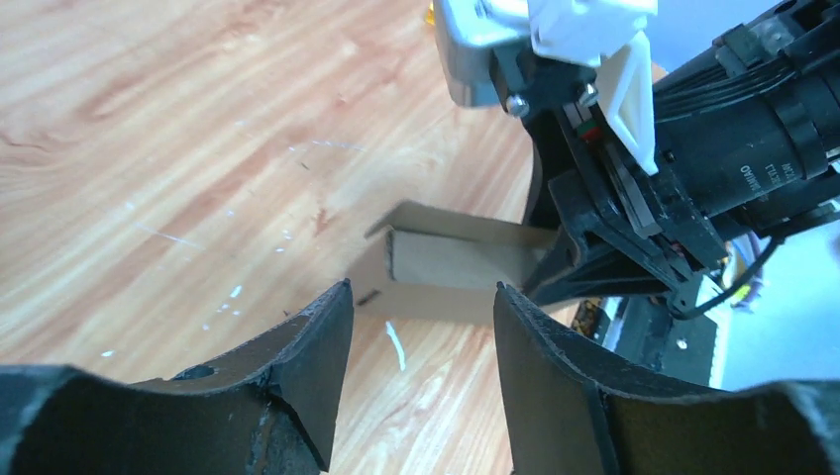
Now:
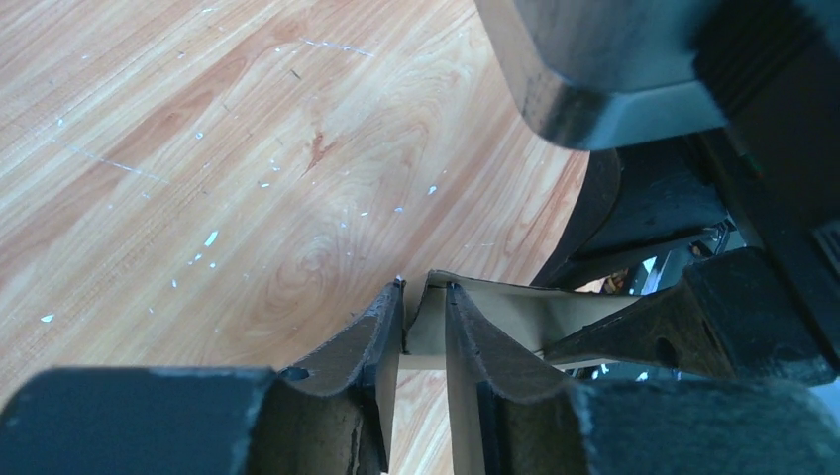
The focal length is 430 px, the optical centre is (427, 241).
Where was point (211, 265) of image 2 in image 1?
[235, 313]
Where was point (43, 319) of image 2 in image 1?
[104, 354]
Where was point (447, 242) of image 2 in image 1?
hidden
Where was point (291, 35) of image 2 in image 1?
[302, 137]
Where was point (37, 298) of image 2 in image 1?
[101, 338]
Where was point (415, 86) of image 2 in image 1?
[399, 172]
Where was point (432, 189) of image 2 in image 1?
hidden
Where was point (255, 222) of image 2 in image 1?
[270, 278]
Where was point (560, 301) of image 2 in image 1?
moved
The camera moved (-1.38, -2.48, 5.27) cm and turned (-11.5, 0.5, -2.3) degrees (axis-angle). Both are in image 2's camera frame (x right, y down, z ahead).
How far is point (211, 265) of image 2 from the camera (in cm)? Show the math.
Same point in image 1: (235, 313)
Lens distortion: small
Without the rotation = (235, 313) rotated by (11.5, -0.5, 2.3) degrees = (232, 218)
Shift in y = 218 - 265 = -47 px
Pixels from centre = 218 - 241 = -23 px
Depth = (focal length * move down - pixels from centre * move ahead) / shift = (430 * (-2.48) - (-23) * 5.27) / (-47) = (-1066.4 - (-121.21)) / (-47) = -945.19 / (-47) = 20.1 cm
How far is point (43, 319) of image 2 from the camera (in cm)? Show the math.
Same point in image 1: (104, 354)
Lens distortion: small
Without the rotation = (104, 354) rotated by (11.5, -0.5, 2.3) degrees = (105, 253)
Shift in y = 253 - 319 = -66 px
Pixels from centre = 253 - 241 = 12 px
Depth = (focal length * move down - pixels from centre * move ahead) / shift = (430 * (-2.48) - 12 * 5.27) / (-66) = (-1066.4 - 63.24) / (-66) = -1129.64 / (-66) = 17.1 cm
